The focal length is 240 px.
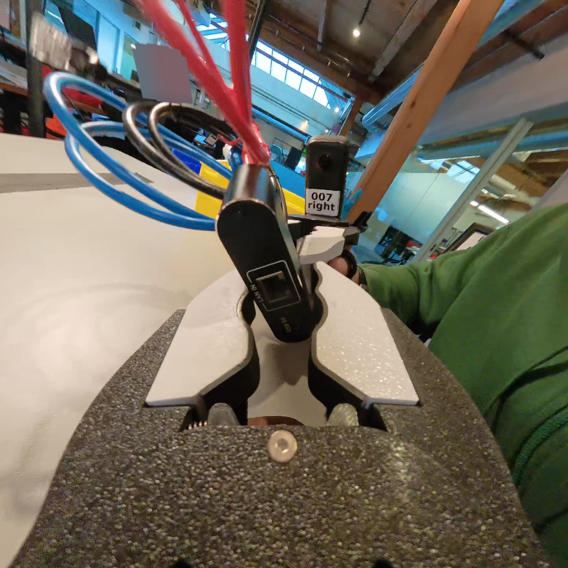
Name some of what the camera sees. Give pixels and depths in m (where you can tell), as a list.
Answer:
- blue cord (123, 190)
- black cord (166, 147)
- red cord (236, 92)
- pale table (77, 276): 0.218 m
- green sleeve (461, 307): 0.316 m

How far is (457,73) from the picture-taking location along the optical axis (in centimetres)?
137.9

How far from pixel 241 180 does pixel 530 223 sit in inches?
15.27

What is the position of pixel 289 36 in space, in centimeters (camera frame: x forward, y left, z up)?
(477.6, -11.6, 495.4)

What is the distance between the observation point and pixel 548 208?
0.30m

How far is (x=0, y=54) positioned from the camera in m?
3.22

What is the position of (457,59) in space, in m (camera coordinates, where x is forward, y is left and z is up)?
(1.347, -0.982, 1.270)

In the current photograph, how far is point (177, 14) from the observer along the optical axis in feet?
12.73

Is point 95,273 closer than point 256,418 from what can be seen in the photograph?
No

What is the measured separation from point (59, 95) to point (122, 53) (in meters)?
7.03

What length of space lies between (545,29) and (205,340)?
4382mm

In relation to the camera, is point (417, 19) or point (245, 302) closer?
point (245, 302)

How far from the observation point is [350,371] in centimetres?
6.9

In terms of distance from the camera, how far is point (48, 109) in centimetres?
146.5

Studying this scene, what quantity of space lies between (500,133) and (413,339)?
4.64 metres

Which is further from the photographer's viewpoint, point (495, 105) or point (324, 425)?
point (495, 105)

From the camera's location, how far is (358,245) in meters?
4.86

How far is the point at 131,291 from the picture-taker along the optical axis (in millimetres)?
233
